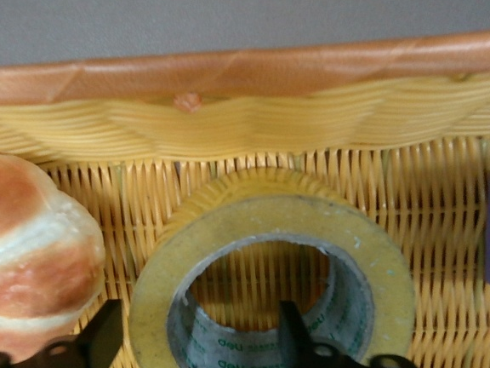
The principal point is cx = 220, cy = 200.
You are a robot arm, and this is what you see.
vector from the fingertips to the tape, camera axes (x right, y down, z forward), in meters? (0.039, -0.020, 0.014)
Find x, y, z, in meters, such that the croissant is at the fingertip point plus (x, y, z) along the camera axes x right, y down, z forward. (-0.066, -0.041, -0.041)
